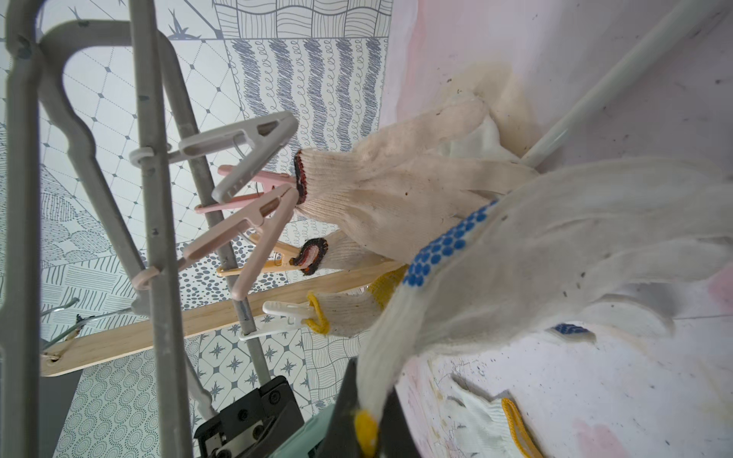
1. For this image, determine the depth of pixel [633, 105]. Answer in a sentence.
The image puts pixel [633, 105] at a depth of 15.5 centimetres.
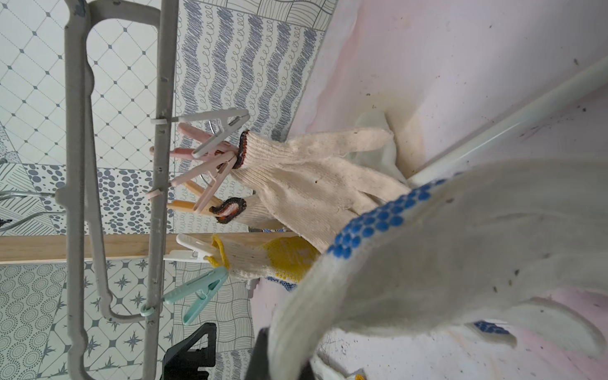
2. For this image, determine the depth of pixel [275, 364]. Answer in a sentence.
The image puts pixel [275, 364] at a depth of 7.1 centimetres.
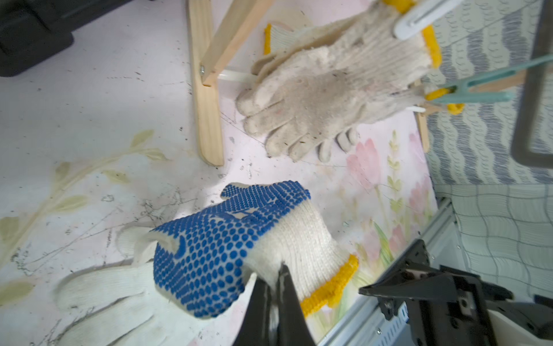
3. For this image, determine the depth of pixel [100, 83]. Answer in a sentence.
The image puts pixel [100, 83] at a depth of 21.0 centimetres.
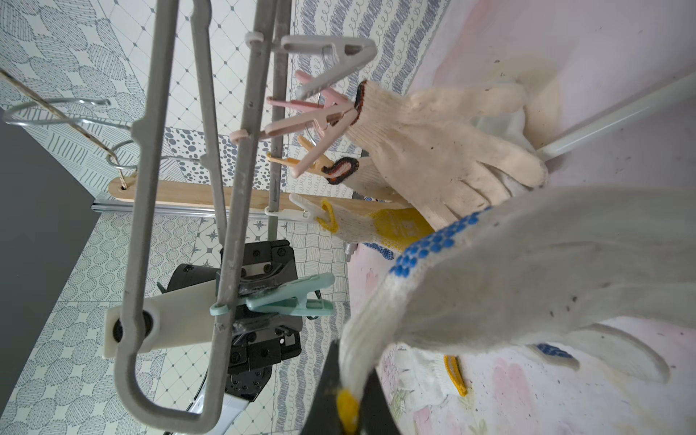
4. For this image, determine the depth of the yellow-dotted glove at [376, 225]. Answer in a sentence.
The image puts the yellow-dotted glove at [376, 225] at a depth of 28.4 centimetres.
